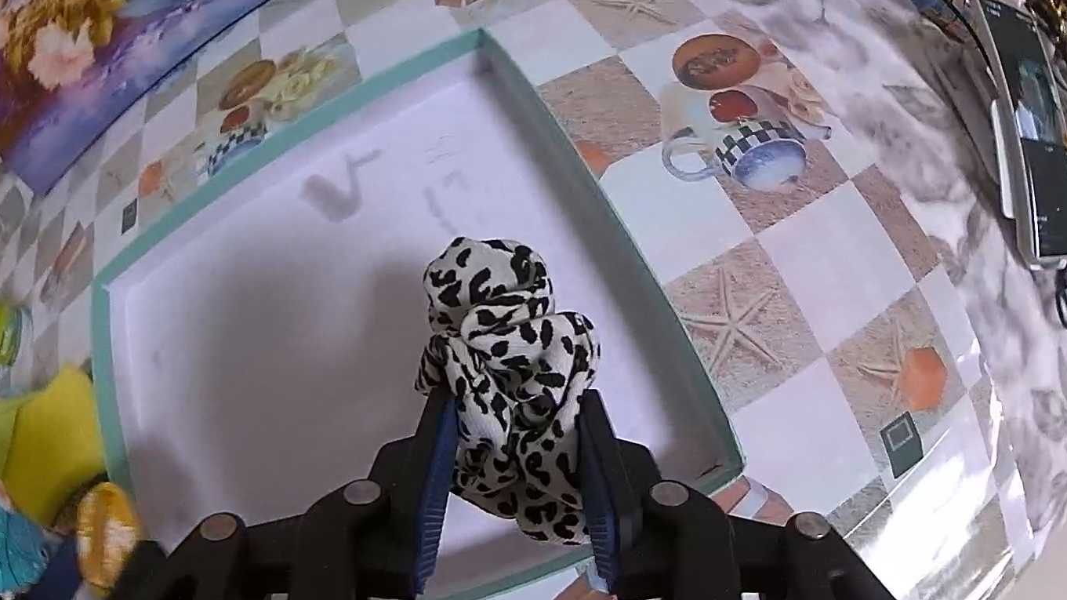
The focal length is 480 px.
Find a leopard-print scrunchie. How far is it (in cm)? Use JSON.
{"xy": [513, 361], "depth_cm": 11.5}
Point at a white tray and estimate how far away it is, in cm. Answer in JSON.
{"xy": [261, 332], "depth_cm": 22.3}
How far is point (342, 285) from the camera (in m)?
0.222
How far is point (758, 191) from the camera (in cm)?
20.0
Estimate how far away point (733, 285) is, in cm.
19.0
